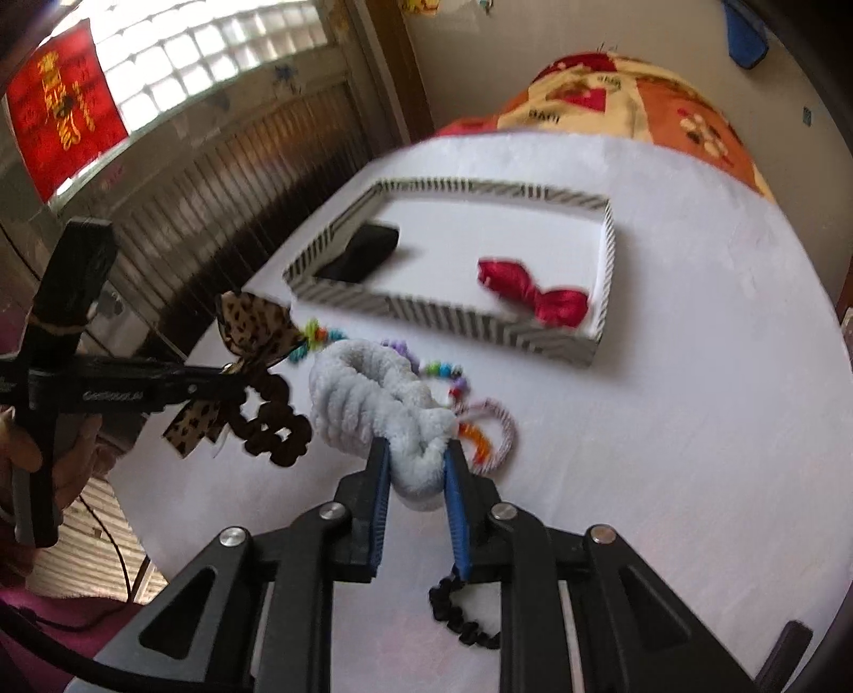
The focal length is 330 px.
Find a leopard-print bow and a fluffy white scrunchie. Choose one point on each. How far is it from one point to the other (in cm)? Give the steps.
Leopard-print bow: pixel (259, 330), depth ≈ 19.5 cm
Fluffy white scrunchie: pixel (365, 391), depth ≈ 13.5 cm
Difference in the image plane ≈ 8.7 cm
Depth difference = 19.5 - 13.5 = 6.0 cm
Straight-line distance = √(difference in the image plane² + depth difference²) = √(8.7² + 6.0²) = 10.6 cm
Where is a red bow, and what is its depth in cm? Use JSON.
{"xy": [558, 306], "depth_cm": 24.9}
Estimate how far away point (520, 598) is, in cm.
5.0
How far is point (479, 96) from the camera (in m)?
0.61
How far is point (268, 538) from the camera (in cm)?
7.0
